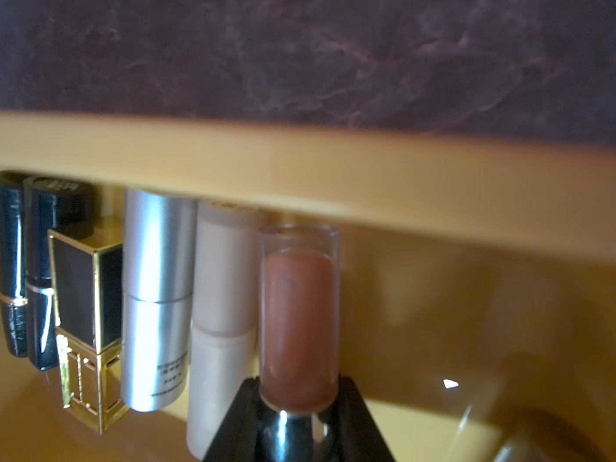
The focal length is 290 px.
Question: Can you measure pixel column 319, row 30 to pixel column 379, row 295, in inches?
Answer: 2.8 inches

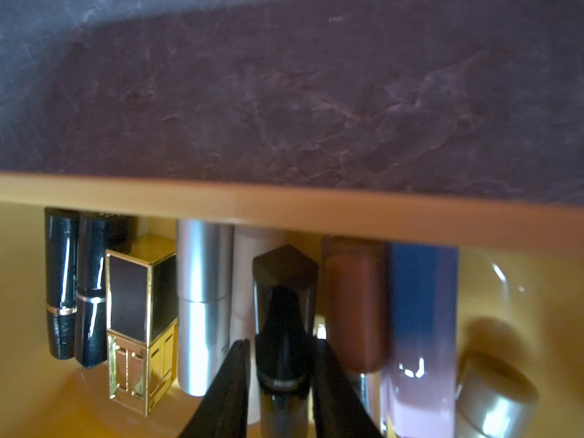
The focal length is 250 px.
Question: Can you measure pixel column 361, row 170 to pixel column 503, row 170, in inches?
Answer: 1.9 inches

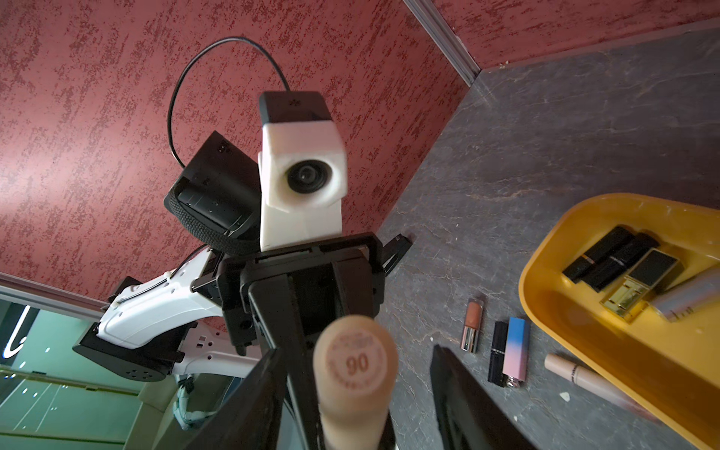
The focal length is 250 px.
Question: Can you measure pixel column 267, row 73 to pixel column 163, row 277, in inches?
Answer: 18.8 inches

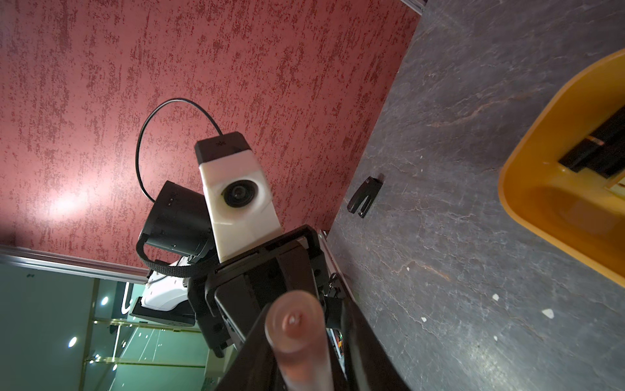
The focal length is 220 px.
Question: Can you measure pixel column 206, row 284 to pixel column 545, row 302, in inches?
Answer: 13.4 inches

